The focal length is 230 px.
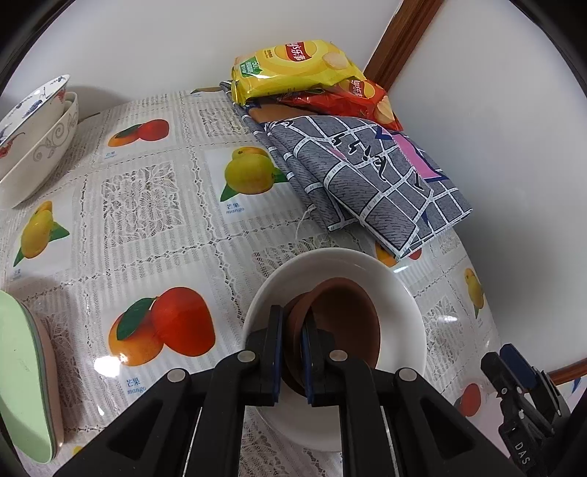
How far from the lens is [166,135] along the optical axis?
0.215 m

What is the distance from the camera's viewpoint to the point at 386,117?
0.287 meters

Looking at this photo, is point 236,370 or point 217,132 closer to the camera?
point 236,370

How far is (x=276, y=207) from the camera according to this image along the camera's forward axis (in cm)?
21.2

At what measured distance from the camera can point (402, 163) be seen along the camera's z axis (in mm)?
262

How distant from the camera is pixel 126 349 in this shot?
0.120 metres

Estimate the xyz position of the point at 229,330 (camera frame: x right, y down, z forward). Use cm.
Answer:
(-4.3, 5.4, 15.3)

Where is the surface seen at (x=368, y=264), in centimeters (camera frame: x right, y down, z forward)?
(5.2, 0.6, 14.3)

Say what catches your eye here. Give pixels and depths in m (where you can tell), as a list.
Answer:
- red chip bag [356, 103]: 0.279 m
- folded grey checked cloth [367, 184]: 0.178 m
- yellow chip bag [294, 66]: 0.224 m
- pale green plate [22, 371]
- white bowl [400, 290]: 0.142 m

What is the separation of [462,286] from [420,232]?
0.110m

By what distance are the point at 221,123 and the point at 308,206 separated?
17.0 centimetres

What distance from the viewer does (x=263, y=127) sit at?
25.4 cm

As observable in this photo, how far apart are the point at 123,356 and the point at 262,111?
31.7 centimetres

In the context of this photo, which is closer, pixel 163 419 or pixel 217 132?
pixel 163 419

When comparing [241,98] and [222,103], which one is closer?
[241,98]

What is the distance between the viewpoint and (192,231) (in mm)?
177

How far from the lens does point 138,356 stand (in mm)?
122

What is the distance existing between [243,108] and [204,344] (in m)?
0.298
